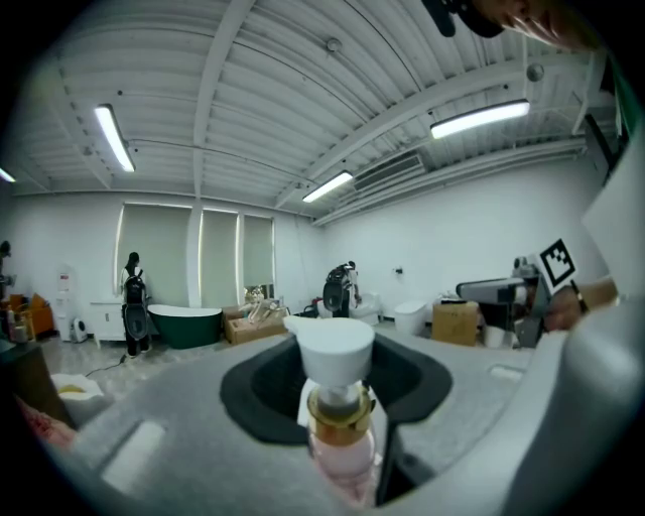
What's the depth of the spot at pixel (304, 236) in this frame?
[A] 1.17 m [B] 2.25 m [C] 8.29 m [D] 4.32 m
D
What's the camera depth reading for the spot at pixel (243, 126)?
[A] 0.94 m [B] 2.13 m [C] 0.63 m [D] 1.42 m
D
Which is closest to the camera between the spot at pixel (319, 203) and the spot at pixel (198, 345)?
[A] the spot at pixel (198, 345) [B] the spot at pixel (319, 203)
A
Along the camera's viewing axis, how much farther is the spot at pixel (306, 250) than the spot at pixel (435, 182)?
[A] 1.24 m [B] 0.77 m [C] 2.00 m [D] 0.48 m
C
For the log: distance between the spot at pixel (305, 168) and the spot at pixel (304, 236)?
[A] 16.06 m [B] 4.13 m [C] 2.09 m [D] 8.14 m
C
At what distance from the camera does the spot at pixel (305, 168) appear?
[A] 4.26 m [B] 2.51 m [C] 7.22 m
B
